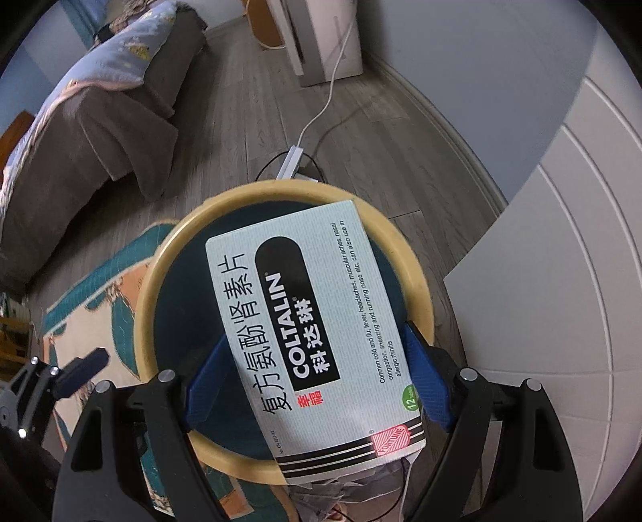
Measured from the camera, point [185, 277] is 9.1 inches away.
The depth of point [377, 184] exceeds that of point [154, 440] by 18.4 inches.
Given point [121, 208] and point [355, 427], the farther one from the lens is point [121, 208].
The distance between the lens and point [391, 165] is 20.5 inches.
